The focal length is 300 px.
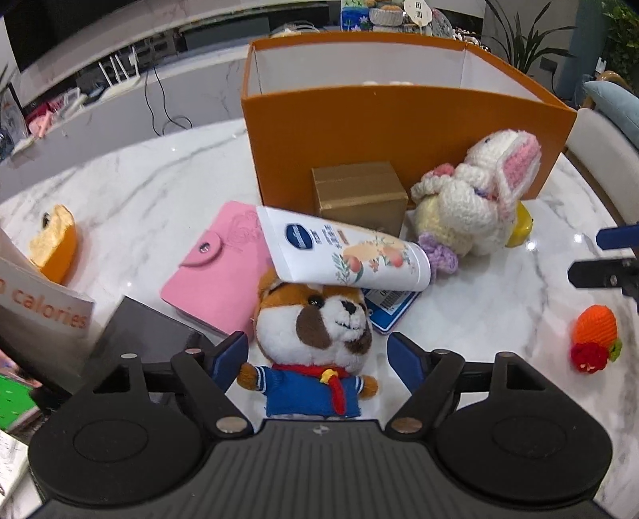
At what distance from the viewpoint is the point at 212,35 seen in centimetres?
103.0

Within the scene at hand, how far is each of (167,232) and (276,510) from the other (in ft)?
0.876

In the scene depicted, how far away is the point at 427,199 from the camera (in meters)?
0.198

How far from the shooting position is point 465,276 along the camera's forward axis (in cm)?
21.4

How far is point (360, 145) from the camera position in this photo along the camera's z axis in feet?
0.631

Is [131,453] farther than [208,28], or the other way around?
[208,28]

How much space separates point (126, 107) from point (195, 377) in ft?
4.450

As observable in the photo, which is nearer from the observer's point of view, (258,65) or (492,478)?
(492,478)

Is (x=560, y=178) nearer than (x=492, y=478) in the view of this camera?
No

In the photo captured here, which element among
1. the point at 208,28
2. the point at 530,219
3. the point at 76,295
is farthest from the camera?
the point at 208,28

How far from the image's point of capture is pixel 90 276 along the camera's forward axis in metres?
0.230

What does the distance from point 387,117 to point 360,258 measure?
0.098 metres

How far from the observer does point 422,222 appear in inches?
7.88

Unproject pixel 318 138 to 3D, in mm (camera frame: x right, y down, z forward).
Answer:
(-1, -84, 184)

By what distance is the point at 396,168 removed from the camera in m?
0.212

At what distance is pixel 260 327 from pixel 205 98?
1.209 m

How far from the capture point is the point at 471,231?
0.167 metres

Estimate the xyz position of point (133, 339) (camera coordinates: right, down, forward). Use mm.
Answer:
(-118, 46, 159)

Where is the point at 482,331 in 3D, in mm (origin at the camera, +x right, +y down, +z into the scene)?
(116, 46, 187)

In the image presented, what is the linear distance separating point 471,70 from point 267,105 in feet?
1.090

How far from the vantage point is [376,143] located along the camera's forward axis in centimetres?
19.1

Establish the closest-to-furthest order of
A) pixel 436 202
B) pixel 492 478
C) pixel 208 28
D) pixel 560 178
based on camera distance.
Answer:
1. pixel 492 478
2. pixel 436 202
3. pixel 560 178
4. pixel 208 28

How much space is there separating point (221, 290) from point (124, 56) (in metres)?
1.460
